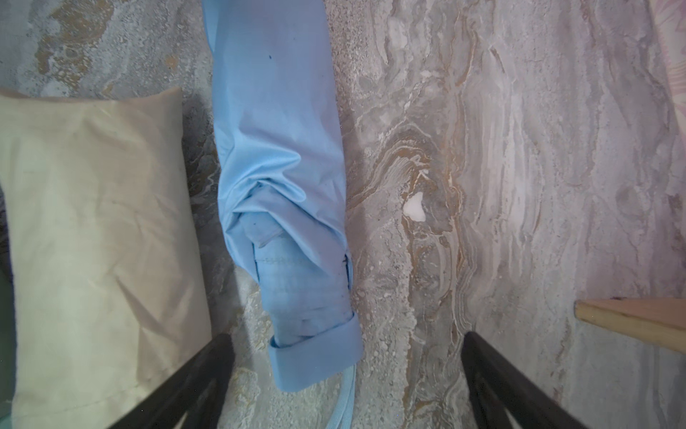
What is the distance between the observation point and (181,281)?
0.391 feet

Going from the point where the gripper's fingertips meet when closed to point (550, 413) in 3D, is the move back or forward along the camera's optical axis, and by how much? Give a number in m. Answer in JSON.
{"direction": "back", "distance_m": 0.036}

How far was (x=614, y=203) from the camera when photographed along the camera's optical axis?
225 millimetres

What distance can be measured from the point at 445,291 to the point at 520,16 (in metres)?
0.239

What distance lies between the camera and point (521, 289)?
0.197m

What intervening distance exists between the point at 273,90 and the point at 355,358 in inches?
5.47

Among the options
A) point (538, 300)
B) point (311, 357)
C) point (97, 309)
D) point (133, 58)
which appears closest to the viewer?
point (97, 309)

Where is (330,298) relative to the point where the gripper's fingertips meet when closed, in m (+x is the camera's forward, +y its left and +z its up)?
(0.031, 0.007, 0.008)

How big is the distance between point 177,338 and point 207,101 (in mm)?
130

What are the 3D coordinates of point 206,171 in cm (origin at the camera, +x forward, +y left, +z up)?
(15.3, 8.7, 2.3)

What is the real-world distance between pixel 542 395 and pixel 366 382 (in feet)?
0.409

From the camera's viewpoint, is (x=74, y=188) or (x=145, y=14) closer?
(x=74, y=188)

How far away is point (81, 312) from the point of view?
0.097 m

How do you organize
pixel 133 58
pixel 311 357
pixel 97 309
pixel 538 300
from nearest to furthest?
pixel 97 309, pixel 311 357, pixel 133 58, pixel 538 300

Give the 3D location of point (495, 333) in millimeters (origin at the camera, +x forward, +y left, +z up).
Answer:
(189, -119, -90)

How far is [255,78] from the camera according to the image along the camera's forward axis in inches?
4.49

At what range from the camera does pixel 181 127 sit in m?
0.140

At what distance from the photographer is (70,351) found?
0.313 ft

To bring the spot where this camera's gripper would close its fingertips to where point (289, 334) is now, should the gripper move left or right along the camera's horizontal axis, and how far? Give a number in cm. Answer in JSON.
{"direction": "left", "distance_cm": 2.9}

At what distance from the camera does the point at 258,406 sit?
150 mm

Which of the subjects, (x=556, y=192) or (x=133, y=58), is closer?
(x=133, y=58)

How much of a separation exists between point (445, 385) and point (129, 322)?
7.76 inches

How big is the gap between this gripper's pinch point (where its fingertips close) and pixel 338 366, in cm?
4.6

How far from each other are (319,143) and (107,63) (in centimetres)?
14.2

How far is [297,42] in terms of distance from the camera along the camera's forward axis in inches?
4.98

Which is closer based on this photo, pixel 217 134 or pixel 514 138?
pixel 217 134

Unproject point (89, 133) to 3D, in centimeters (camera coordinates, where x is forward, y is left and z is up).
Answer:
(10.6, 11.2, 3.2)
